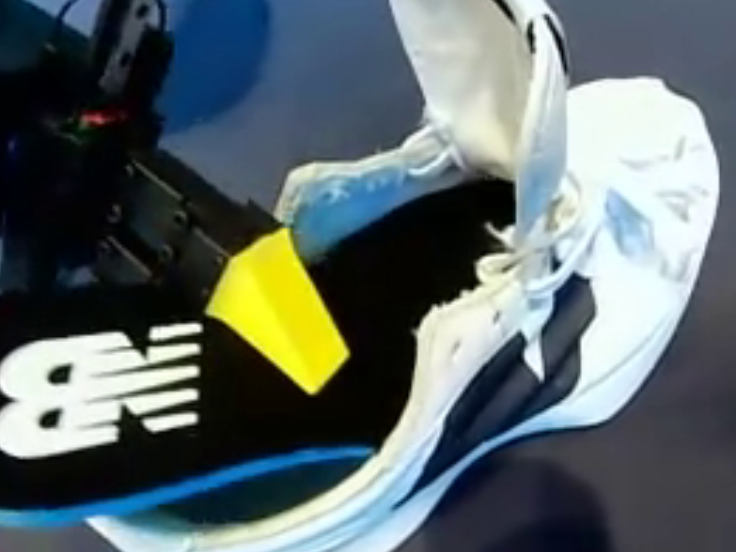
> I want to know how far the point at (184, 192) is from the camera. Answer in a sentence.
The depth of the point at (184, 192) is 5.9 in.
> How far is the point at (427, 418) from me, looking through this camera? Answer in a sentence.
In camera coordinates, the point at (427, 418) has a depth of 6.0 in.
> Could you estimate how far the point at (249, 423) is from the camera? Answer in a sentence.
The camera depth at the point at (249, 423) is 5.3 in.
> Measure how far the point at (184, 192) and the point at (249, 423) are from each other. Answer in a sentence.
A straight line from the point at (184, 192) to the point at (249, 423) would be 2.4 in long.
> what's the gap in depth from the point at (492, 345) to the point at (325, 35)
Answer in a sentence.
The point at (325, 35) is farther from the camera than the point at (492, 345) by 9.1 in.
